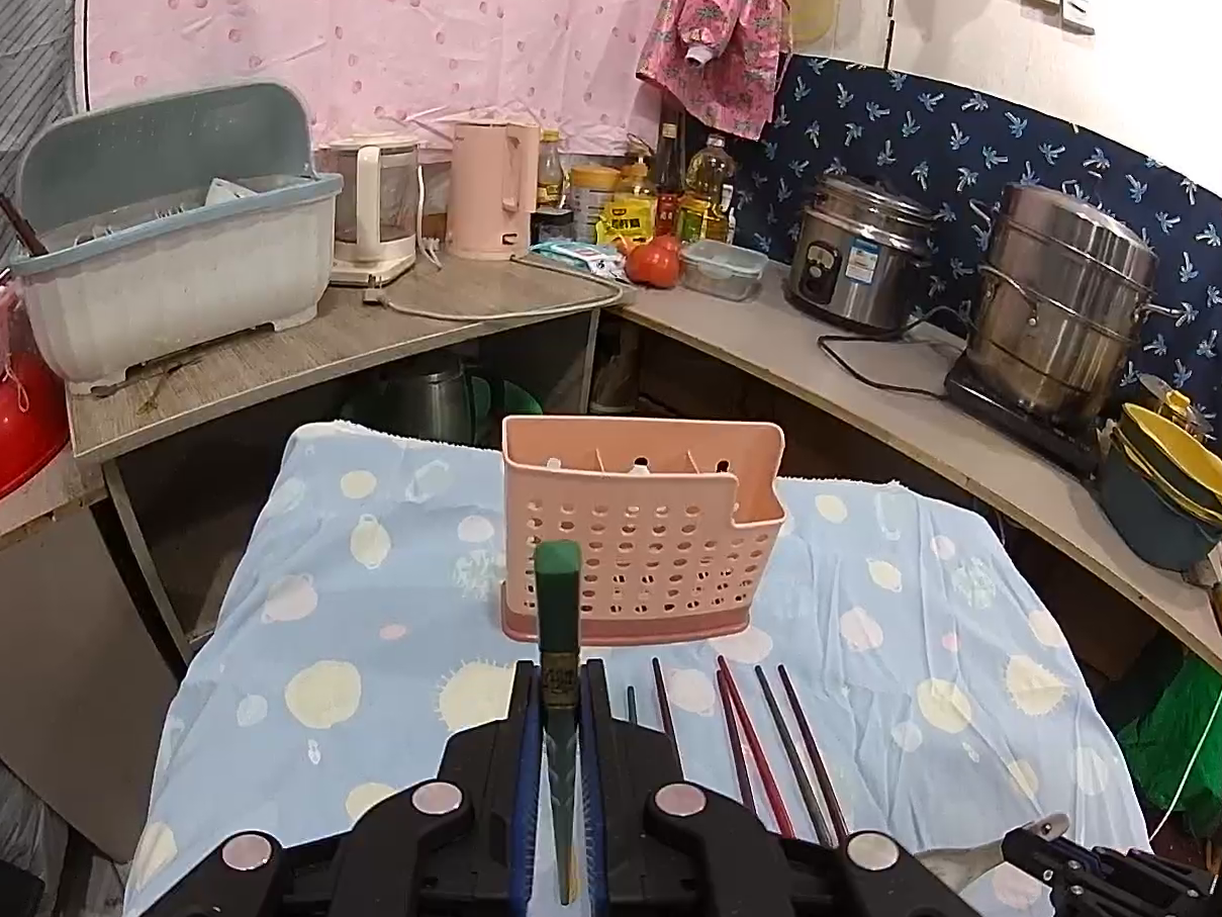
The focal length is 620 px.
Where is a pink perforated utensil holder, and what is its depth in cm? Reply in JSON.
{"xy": [672, 514], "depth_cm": 36.8}
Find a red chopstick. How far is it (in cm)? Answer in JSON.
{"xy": [723, 673], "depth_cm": 41.5}
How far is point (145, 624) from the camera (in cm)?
66.3
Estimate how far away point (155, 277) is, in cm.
52.0
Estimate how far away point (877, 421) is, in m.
0.717
